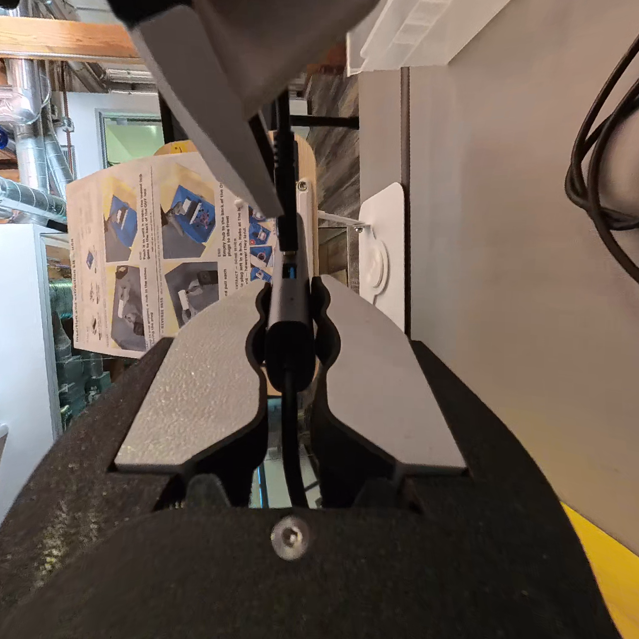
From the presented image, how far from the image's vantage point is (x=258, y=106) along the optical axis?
3.20 inches

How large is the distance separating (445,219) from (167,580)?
378 mm

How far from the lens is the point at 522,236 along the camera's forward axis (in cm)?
26.9

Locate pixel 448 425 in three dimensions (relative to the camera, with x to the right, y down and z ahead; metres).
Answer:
(0.027, 0.022, 0.075)

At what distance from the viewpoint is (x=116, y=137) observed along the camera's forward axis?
3814 millimetres

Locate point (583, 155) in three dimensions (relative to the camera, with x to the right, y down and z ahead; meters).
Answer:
(0.160, -0.101, 0.212)

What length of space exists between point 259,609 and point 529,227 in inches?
11.59

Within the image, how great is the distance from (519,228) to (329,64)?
3.090m

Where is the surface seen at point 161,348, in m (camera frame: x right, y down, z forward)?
(-0.043, 0.007, 0.087)

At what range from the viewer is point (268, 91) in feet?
0.260

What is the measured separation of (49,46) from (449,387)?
3.439 metres

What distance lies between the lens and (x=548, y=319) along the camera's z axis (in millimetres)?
253

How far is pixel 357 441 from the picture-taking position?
0.228 feet

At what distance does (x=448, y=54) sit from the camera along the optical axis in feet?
1.052

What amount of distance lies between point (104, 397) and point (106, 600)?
0.136 feet

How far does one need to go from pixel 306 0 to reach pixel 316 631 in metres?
0.113

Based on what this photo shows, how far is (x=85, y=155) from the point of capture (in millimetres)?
3364

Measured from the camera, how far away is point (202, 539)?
0.162 ft
